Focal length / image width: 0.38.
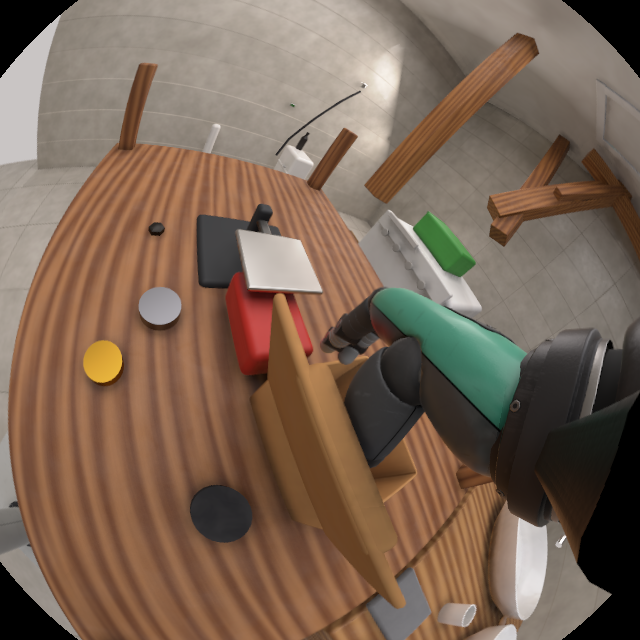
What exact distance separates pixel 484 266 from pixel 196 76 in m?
3.373

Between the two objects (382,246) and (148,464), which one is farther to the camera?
(382,246)

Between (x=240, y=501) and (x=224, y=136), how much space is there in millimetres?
2613

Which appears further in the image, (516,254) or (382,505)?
(516,254)

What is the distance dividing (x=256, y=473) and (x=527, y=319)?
2.692m

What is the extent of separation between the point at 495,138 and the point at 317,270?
317.6 cm

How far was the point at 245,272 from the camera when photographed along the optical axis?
1.055 feet

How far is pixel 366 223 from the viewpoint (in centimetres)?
347.5

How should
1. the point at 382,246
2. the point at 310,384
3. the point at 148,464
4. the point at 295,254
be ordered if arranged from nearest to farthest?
1. the point at 310,384
2. the point at 148,464
3. the point at 295,254
4. the point at 382,246

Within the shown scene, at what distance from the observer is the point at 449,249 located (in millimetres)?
1160

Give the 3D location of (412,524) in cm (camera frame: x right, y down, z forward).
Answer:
(17.9, 39.5, 32.4)

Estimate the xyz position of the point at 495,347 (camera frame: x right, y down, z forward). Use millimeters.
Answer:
(59, 9, 66)

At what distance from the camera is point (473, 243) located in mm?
2266

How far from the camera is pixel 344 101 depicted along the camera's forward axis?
68.41 inches

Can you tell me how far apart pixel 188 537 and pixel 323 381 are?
289 millimetres

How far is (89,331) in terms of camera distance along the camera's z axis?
235mm

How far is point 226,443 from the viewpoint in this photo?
276 mm

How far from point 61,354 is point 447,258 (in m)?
1.494

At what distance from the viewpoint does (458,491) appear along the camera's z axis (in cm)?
42.6

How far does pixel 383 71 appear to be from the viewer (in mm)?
1453

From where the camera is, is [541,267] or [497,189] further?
[497,189]

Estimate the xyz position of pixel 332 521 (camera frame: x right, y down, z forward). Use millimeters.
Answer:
(8, 135, 122)

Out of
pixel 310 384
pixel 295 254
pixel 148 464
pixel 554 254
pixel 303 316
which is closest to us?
pixel 310 384
